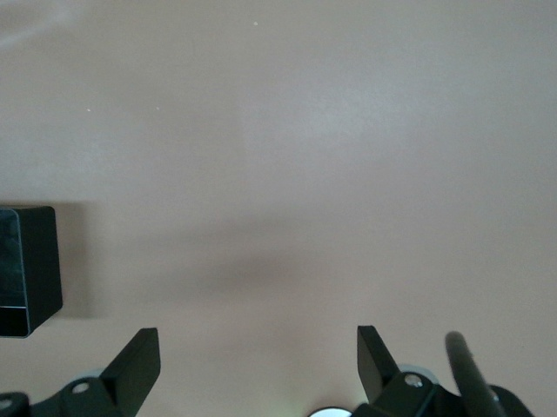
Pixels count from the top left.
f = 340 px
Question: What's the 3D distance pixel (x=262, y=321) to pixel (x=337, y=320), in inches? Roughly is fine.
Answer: That's roughly 6 in.

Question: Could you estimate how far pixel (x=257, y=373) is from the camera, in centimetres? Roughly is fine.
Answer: That's 71 cm.

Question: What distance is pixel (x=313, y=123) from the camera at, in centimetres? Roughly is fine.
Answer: It's roughly 63 cm from the lens.

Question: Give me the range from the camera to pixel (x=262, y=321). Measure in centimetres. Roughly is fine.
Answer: 70 cm.

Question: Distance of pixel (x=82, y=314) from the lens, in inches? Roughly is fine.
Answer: It's roughly 28 in from the lens.

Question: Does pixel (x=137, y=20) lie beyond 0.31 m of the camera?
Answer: Yes.

